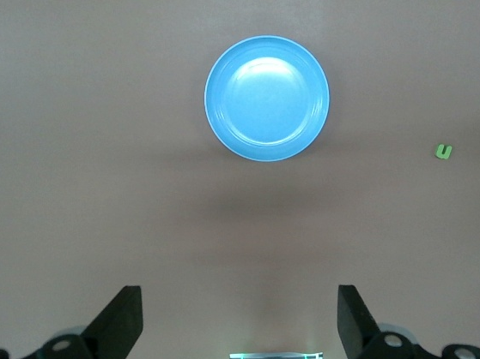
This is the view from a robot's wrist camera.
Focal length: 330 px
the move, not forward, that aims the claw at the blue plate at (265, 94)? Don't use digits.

Right by one inch; up by six inches

